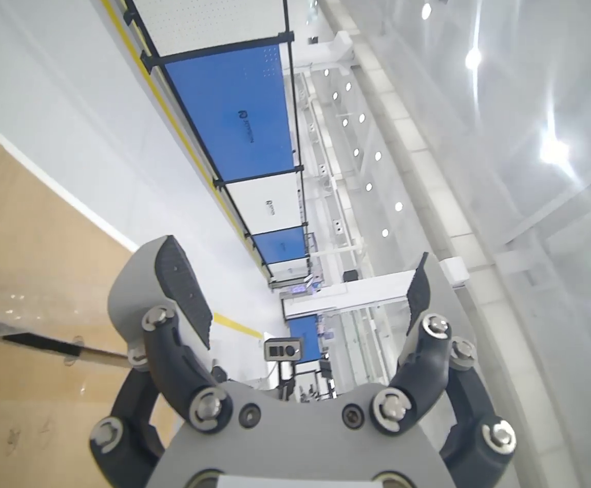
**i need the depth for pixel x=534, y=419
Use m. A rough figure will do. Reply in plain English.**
Along the camera's viewing axis, pixel x=534, y=419 is 4.74 m out.

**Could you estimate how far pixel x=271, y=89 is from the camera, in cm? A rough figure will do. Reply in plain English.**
The range from the camera to pixel x=271, y=89 is 224 cm.

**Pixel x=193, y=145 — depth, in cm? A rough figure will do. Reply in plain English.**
Pixel x=193, y=145 lies at roughly 265 cm from the camera.

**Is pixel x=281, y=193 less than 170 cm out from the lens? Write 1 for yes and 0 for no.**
0

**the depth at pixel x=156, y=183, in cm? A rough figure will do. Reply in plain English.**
The camera is separated from pixel x=156, y=183 by 179 cm.

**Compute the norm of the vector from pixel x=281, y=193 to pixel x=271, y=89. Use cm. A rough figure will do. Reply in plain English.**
As the crow flies, pixel x=281, y=193 to pixel x=271, y=89 is 149 cm.

